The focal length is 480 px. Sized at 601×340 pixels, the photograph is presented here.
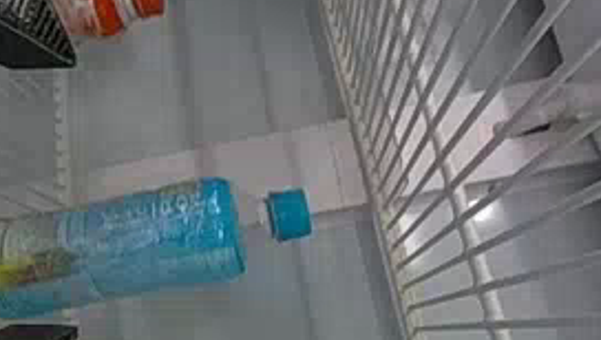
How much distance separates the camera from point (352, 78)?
0.447 metres

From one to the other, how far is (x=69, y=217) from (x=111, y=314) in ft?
0.571

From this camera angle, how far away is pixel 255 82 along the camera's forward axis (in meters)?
0.489

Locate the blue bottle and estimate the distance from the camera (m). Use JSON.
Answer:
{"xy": [146, 243], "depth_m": 0.268}

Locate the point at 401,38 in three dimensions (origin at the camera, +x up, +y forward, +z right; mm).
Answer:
(75, 285, 56)

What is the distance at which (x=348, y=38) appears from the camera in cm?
44.1

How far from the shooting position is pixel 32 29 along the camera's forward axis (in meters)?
0.135

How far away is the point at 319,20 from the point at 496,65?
0.578 ft

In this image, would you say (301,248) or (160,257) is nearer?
(160,257)

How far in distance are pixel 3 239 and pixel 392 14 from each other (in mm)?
270

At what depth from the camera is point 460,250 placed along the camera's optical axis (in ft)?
1.436

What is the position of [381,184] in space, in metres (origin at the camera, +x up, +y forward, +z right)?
(-0.012, 0.407, 0.065)

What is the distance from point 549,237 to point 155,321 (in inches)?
13.90

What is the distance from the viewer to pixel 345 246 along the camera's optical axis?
17.12 inches

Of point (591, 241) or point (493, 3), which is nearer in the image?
point (591, 241)

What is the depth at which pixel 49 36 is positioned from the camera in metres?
0.144

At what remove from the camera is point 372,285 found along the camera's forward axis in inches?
16.75

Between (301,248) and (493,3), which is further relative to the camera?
(493,3)
